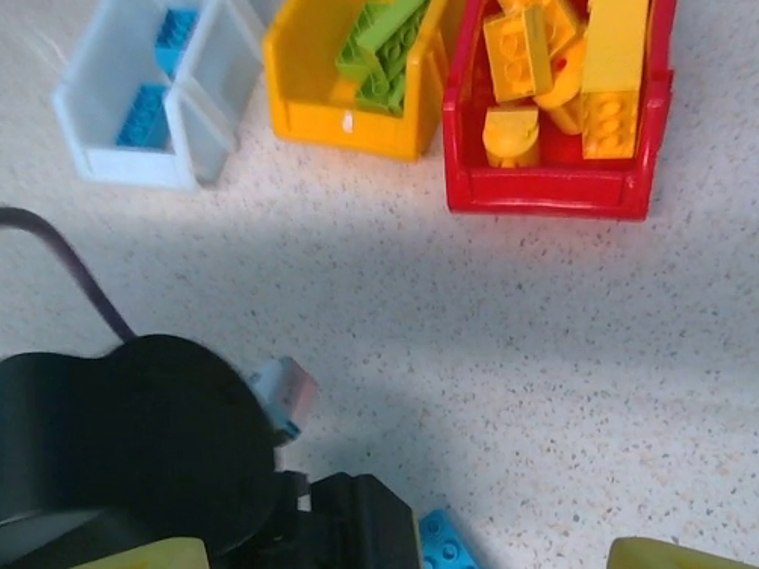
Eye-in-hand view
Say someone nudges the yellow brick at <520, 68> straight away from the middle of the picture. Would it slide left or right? Right
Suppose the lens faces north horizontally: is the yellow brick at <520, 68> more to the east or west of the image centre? East
